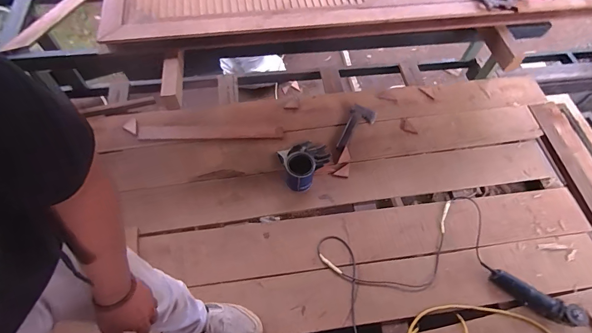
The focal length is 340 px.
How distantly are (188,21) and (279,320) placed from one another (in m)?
0.976

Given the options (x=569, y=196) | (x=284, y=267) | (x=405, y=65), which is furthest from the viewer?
(x=405, y=65)

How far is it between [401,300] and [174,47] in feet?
3.603

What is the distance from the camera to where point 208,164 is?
137.3cm

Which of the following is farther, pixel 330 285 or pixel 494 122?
pixel 494 122

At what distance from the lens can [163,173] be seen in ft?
4.379

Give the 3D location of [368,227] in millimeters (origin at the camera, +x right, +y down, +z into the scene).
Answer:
(274, 228, 1257)

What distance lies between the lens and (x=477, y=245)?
122.6 cm

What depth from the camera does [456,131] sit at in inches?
58.35

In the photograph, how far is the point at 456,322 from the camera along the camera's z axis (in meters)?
1.093

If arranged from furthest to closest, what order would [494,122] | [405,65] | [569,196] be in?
[405,65] > [494,122] > [569,196]

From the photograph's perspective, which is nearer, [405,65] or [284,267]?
[284,267]

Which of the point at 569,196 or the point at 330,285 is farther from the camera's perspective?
the point at 569,196

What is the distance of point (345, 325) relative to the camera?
1084mm

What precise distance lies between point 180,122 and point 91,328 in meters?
0.813

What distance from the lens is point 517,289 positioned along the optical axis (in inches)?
43.21

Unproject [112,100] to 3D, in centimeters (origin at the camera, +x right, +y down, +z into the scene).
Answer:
(-82.7, -29.8, 154.4)

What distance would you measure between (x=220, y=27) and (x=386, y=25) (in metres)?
0.537

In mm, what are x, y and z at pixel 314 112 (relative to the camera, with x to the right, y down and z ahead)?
(85, -246, 1541)

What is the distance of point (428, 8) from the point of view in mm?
1123

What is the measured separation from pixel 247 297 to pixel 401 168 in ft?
2.603

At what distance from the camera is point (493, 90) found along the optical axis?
1.612 m

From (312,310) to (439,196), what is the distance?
677 mm
